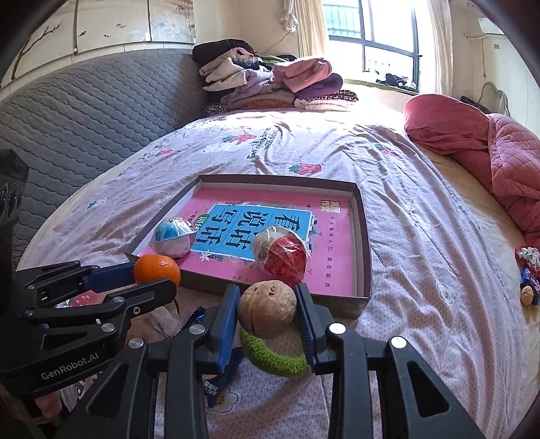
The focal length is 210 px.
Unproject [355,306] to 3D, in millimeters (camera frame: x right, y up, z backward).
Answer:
(80, -63, -170)

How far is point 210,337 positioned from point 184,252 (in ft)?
0.625

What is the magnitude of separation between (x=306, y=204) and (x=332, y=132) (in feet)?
1.346

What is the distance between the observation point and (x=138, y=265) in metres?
0.135

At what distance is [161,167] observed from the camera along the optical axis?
51.9 cm

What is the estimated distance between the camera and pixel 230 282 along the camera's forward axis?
0.627 ft

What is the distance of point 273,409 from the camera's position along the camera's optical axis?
0.419ft

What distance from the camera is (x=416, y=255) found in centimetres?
22.2

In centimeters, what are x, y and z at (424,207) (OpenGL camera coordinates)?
(29.2, 5.5, -30.4)

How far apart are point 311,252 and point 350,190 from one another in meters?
0.151

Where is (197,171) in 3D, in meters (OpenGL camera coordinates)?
(-0.163, 0.151, -0.447)

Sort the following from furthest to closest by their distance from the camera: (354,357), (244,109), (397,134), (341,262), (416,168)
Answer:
(244,109) → (397,134) → (416,168) → (341,262) → (354,357)

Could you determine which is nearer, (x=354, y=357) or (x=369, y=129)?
(x=354, y=357)

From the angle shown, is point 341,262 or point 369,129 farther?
point 369,129

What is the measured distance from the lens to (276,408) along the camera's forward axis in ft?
0.420

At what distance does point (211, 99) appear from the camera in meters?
1.180

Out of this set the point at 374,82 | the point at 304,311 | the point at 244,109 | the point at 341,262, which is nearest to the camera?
the point at 304,311

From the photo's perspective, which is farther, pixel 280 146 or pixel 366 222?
pixel 280 146

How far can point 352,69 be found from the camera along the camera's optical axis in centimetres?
205.8

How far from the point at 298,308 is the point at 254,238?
131 millimetres

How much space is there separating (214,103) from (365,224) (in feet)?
4.552

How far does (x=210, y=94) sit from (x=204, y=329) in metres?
1.530

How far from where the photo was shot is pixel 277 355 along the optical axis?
13.0 centimetres
